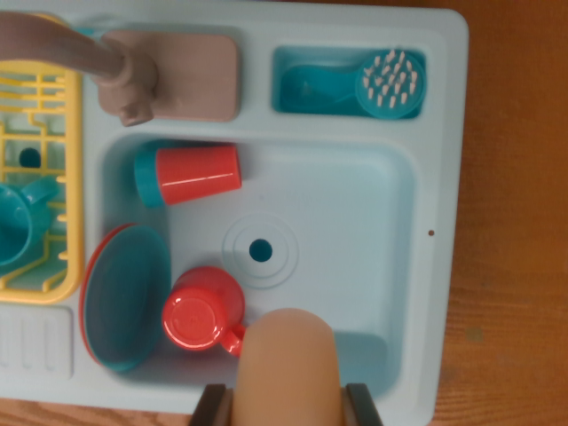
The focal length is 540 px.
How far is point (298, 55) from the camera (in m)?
0.35
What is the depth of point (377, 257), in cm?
40.6
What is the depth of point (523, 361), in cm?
45.5
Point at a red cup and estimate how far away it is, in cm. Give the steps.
Pixel: (204, 310)
Edges: (199, 350), (211, 266)
Apparent span = sqrt((211 - 199)^2 + (350 - 266)^2) = 85 px
Physical span ≈ 6.2 cm
Depth = focal length * physical span / apparent span = 540 * 6.2 / 85 = 39.4 cm
